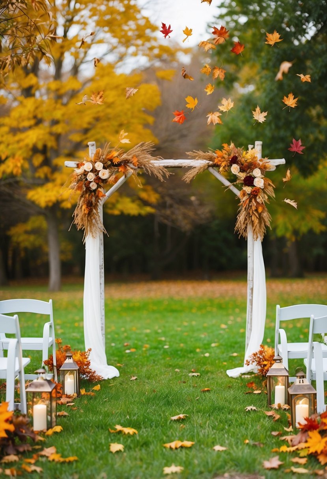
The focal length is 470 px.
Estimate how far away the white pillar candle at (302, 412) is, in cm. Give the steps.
Edge pixels: (302, 398), (302, 424)
Physical span ~ 20.1 cm
Apparent span = 424 - 398 = 26 px
Distance from the camera = focal length * physical span / apparent span = 470 * 20.1 / 26 = 363.3 cm
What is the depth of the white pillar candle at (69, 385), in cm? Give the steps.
Edge pixels: (69, 372), (69, 395)
Physical span ~ 22.5 cm
Apparent span = 395 - 372 = 23 px
Distance from the camera = focal length * physical span / apparent span = 470 * 22.5 / 23 = 459.8 cm
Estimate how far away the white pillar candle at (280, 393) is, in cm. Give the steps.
Edge pixels: (280, 384), (280, 404)
Physical span ~ 18.9 cm
Apparent span = 404 - 384 = 20 px
Distance from the camera = focal length * physical span / apparent span = 470 * 18.9 / 20 = 444.1 cm
